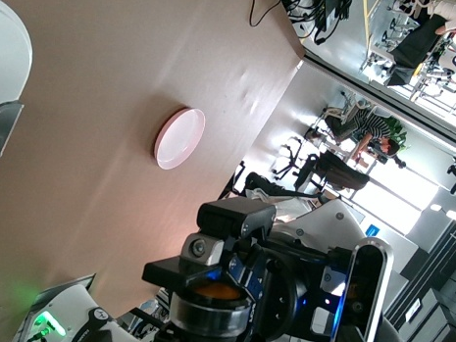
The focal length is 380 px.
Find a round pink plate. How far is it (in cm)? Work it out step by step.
Location: (179, 137)
Edge pixels: (160, 166), (196, 109)
Span in pixels = √((196 − 160)² + (166 − 109)²) = 67 px
Real span ≈ 18.1 cm
Depth = focal length × real span ÷ span in pixels = 380 × 18.1 ÷ 67 = 102.7 cm
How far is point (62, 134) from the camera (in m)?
0.677
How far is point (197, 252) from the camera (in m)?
0.298
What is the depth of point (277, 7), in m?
1.082
